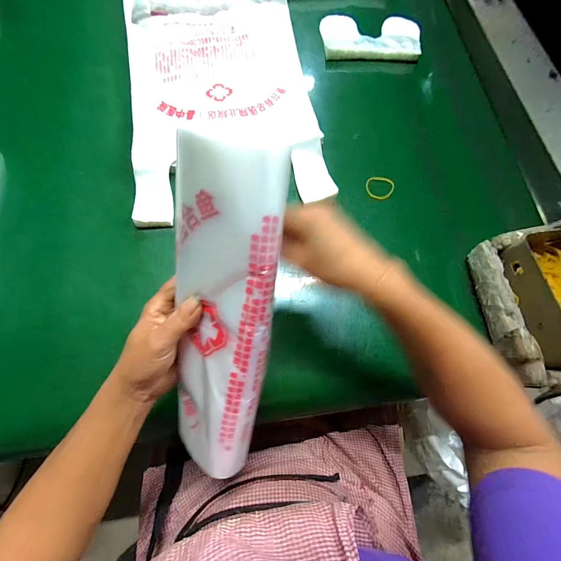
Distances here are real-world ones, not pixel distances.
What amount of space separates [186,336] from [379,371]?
256 millimetres

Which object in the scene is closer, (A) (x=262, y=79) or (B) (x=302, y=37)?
(A) (x=262, y=79)

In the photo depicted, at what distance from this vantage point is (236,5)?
1.871ft

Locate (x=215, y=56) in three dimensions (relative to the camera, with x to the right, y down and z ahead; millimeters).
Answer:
(-115, -397, 529)

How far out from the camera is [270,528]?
0.253 meters

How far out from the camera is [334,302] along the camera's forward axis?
41.0 cm

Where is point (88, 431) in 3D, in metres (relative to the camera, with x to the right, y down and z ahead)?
(-0.170, 0.134, 0.253)

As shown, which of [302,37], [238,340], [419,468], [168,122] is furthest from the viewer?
[419,468]

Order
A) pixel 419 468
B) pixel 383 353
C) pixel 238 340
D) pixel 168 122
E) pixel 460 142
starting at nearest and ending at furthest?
pixel 238 340 → pixel 383 353 → pixel 168 122 → pixel 460 142 → pixel 419 468

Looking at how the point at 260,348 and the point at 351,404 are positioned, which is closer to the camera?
the point at 260,348

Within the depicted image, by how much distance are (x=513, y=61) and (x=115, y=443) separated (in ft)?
2.584

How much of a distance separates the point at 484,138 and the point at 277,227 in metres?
0.521

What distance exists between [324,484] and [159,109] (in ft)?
2.025

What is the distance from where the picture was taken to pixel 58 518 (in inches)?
9.20

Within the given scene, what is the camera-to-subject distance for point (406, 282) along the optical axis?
0.241m

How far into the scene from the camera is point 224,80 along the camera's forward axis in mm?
512

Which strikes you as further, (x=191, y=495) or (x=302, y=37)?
(x=302, y=37)

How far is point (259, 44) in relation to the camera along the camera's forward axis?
0.543 m

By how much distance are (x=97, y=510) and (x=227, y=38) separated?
0.721m

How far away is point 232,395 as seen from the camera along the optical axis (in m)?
0.251

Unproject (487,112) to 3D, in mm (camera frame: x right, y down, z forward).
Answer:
(367, -295, 524)

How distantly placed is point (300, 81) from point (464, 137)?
0.313 m

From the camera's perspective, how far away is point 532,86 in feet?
1.564
